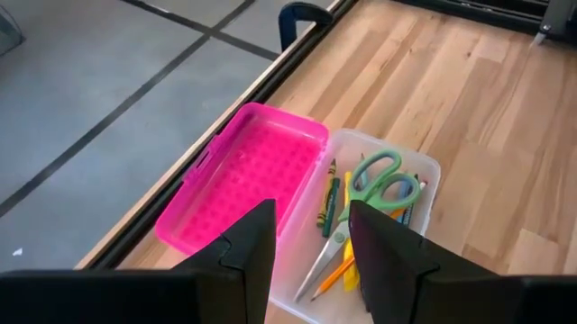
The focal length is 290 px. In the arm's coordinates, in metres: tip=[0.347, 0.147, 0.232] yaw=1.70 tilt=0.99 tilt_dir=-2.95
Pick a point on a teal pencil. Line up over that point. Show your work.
Teal pencil: at (335, 180)
Spot straight below the gripper: (323, 317)
Gap right in the picture ≈ 0.026 m
Gap up in the picture ≈ 0.152 m
Picture right, in the arm's axes = (cos(yaw), sin(yaw)) = (cos(1.70), sin(1.70)) = (-0.129, 0.992)
Picture up, in the arm's axes = (-sin(yaw), cos(yaw)) = (-0.992, -0.129)
Move = gap right · picture right + gap up · picture up = 0.026 · (-0.129, 0.992) + 0.152 · (-0.992, -0.129) = (-0.154, 0.006) m
Target = tip + move = (0.347, 0.147) + (-0.154, 0.006) = (0.193, 0.153) m
Distance to move = √((-0.154)² + 0.006²) = 0.154 m
Lined up before the move (within 0.02 m)? 0.154 ≥ 0.02, so no
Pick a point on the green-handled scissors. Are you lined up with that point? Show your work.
Green-handled scissors: at (371, 193)
Spot straight below the gripper: (323, 317)
Gap right in the picture ≈ 0.062 m
Gap up in the picture ≈ 0.118 m
Picture right, in the arm's axes = (cos(yaw), sin(yaw)) = (cos(1.70), sin(1.70)) = (-0.129, 0.992)
Picture up, in the arm's axes = (-sin(yaw), cos(yaw)) = (-0.992, -0.129)
Move = gap right · picture right + gap up · picture up = 0.062 · (-0.129, 0.992) + 0.118 · (-0.992, -0.129) = (-0.125, 0.046) m
Target = tip + move = (0.347, 0.147) + (-0.125, 0.046) = (0.222, 0.193) m
Distance to move = √((-0.125)² + 0.046²) = 0.133 m
Lined up (within 0.02 m)? 0.133 ≥ 0.02, so no
